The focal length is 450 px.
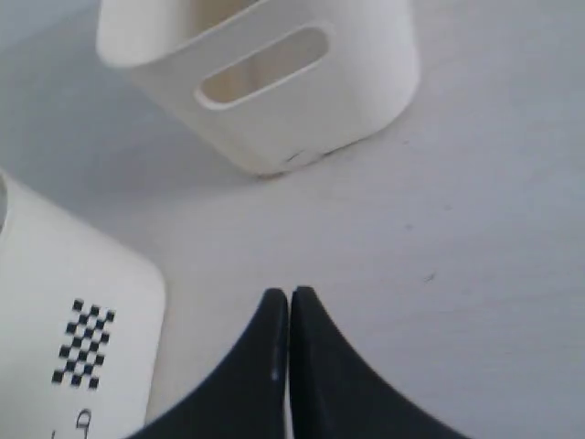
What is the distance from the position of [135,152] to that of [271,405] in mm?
430

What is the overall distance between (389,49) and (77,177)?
1.242 feet

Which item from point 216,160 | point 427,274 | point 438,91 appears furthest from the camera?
point 216,160

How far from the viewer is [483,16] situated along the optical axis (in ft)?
1.06

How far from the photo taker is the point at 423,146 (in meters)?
0.30

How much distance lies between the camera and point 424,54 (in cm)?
33.4

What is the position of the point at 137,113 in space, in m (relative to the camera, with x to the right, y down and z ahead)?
(-0.166, -0.094, 0.490)

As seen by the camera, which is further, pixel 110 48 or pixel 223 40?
pixel 110 48

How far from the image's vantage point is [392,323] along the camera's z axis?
0.855ft

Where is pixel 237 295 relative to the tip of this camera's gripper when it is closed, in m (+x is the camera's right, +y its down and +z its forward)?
(-0.038, 0.036, 0.203)

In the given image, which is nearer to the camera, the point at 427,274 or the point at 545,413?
the point at 545,413

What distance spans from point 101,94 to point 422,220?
431 millimetres

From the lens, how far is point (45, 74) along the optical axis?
649 mm

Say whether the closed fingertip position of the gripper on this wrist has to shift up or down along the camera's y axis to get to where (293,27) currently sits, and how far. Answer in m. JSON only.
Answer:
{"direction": "up", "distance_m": 0.115}

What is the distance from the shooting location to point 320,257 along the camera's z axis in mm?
303

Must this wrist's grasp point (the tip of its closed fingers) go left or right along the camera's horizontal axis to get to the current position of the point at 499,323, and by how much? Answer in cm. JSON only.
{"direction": "right", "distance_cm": 10.8}

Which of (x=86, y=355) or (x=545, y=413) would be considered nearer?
(x=545, y=413)

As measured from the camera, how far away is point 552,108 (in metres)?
0.27

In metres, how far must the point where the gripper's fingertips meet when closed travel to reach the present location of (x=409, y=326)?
0.16

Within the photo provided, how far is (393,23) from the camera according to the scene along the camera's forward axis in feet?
0.78

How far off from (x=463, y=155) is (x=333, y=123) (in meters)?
0.09

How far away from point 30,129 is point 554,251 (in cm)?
61.3

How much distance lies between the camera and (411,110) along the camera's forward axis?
0.32 meters

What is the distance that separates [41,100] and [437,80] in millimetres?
538

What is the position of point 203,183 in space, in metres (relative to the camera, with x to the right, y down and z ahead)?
(-0.076, -0.015, 0.390)

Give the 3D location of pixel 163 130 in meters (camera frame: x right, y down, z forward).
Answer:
(-0.129, -0.071, 0.454)

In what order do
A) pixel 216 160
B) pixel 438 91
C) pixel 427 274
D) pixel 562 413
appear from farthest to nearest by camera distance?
pixel 216 160 > pixel 438 91 > pixel 427 274 > pixel 562 413
